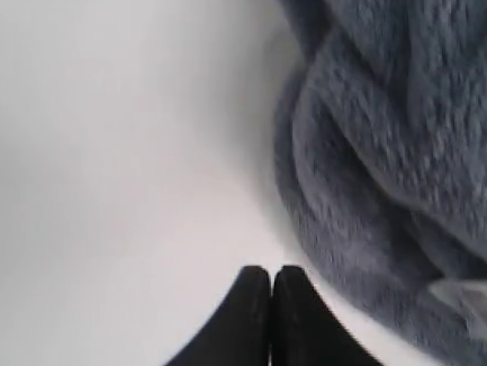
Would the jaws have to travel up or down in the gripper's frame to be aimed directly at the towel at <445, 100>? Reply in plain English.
To aim directly at the towel at <445, 100>, the end effector must shift, in its own frame, up.
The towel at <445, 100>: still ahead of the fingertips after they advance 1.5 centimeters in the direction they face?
yes
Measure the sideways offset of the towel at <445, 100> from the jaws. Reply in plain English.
For the fingers to line up with the towel at <445, 100>, the hand should shift 1.7 inches to the right.
